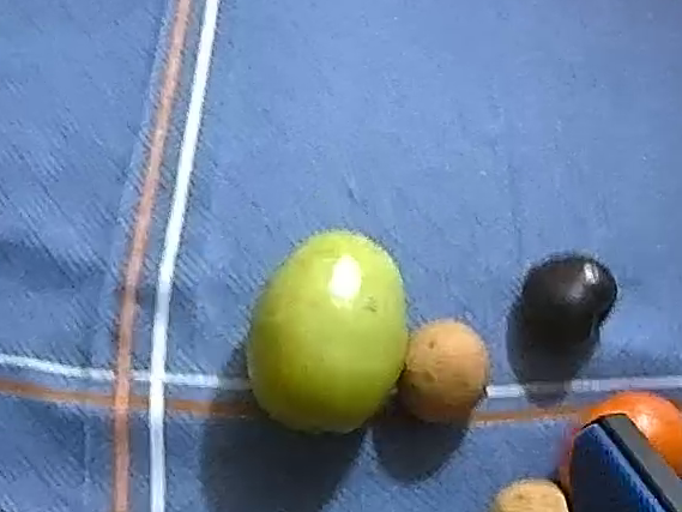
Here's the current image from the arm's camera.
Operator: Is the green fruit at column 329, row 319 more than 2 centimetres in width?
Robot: yes
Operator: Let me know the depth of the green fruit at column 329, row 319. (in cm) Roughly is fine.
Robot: 17
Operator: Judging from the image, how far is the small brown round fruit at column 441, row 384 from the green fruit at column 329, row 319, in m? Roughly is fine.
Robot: 0.03
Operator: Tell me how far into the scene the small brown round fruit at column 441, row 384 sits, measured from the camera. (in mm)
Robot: 173
